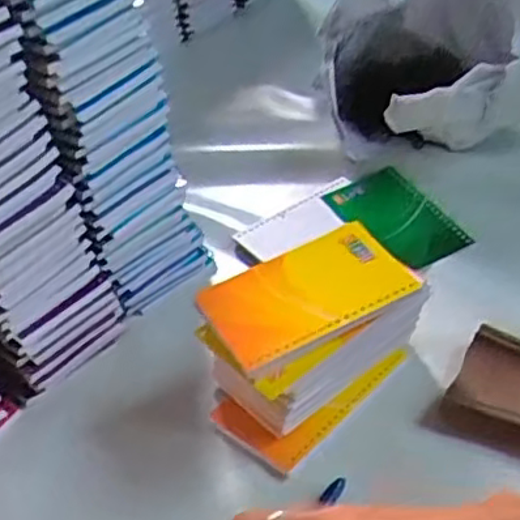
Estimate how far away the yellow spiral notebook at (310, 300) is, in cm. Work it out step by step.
Endpoints: (219, 341), (389, 253)
True size ~ 12.5 cm
Size in the image = sqrt((389 - 219)**2 + (341 - 253)**2) = 191 px
Focal length ~ 780 px
Distance = focal length * true size / size in the image = 780 * 12.5 / 191 = 51.0 cm
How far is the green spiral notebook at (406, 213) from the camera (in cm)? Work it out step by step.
Endpoints: (321, 197), (473, 243)
True size ~ 14.0 cm
Size in the image = sqrt((473 - 321)**2 + (243 - 197)**2) = 159 px
Distance = focal length * true size / size in the image = 780 * 14.0 / 159 = 68.7 cm
